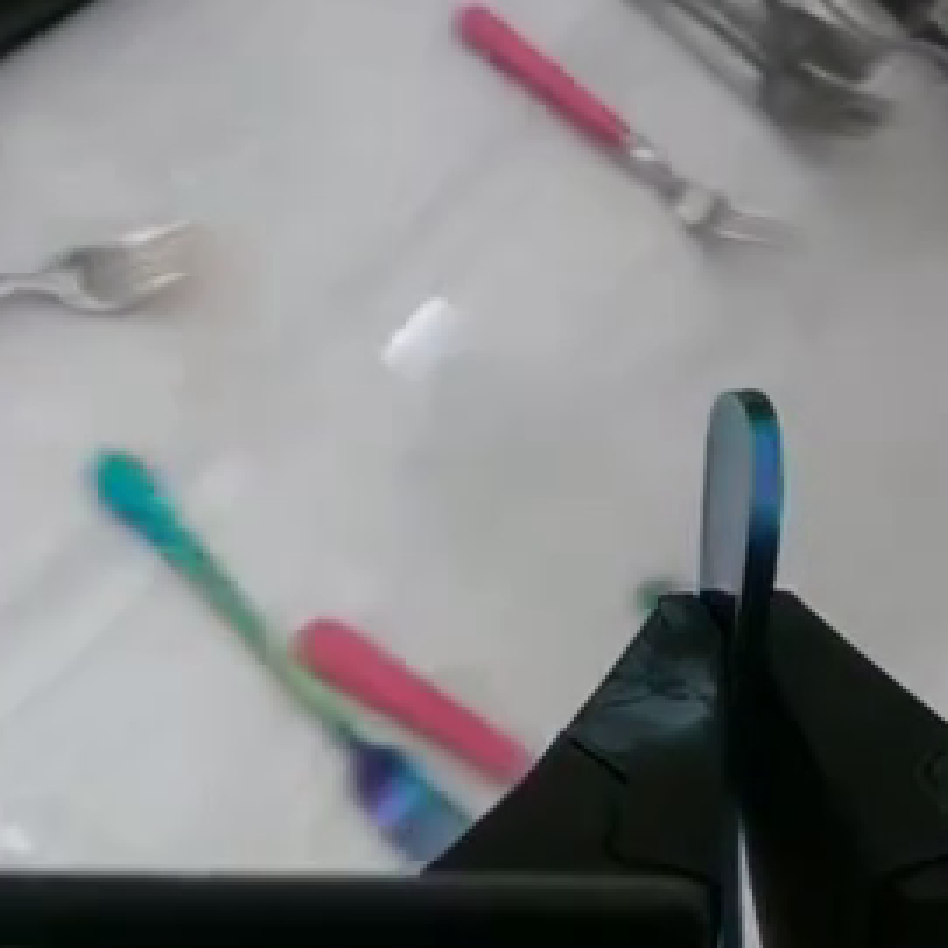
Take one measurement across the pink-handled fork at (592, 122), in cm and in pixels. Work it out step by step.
Physical size: about 18.3 cm
Opposite edges: (456, 22), (758, 244)
Apparent size = sqrt((758 - 456)^2 + (244 - 22)^2) = 375 px
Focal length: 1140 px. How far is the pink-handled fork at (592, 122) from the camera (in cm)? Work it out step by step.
Depth = focal length * physical size / apparent size = 1140 * 18.3 / 375 = 55.6 cm
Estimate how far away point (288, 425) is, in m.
0.437
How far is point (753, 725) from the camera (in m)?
0.087
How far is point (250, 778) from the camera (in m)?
0.389
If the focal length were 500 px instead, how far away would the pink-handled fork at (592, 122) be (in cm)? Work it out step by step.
Depth = focal length * physical size / apparent size = 500 * 18.3 / 375 = 24.4 cm
